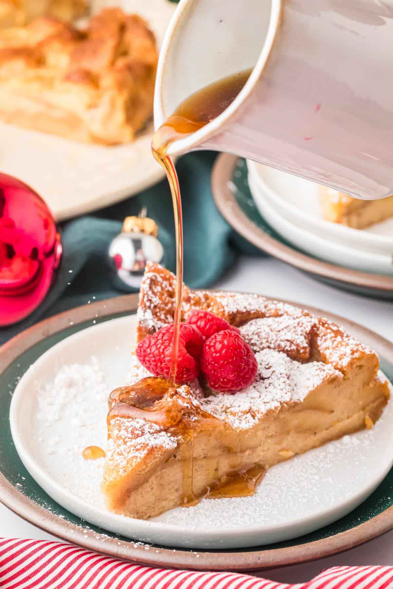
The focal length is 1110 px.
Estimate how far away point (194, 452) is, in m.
0.39
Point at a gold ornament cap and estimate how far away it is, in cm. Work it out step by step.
Position in the image: (140, 224)
Edges: (123, 223), (158, 227)
Apparent size = sqrt((158 - 123)^2 + (227 - 223)^2) = 35 px
Physical size: about 1.6 cm
Depth = focal length * physical size / apparent size = 1110 * 1.6 / 35 = 50.7 cm
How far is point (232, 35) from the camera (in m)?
0.37
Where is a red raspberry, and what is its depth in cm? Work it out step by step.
Position in the image: (163, 353)
Edges: (137, 353), (201, 352)
Apparent size = sqrt((201 - 137)^2 + (353 - 352)^2) = 64 px
Physical size: about 2.3 cm
Depth = focal length * physical size / apparent size = 1110 * 2.3 / 64 = 39.9 cm
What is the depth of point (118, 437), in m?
0.38
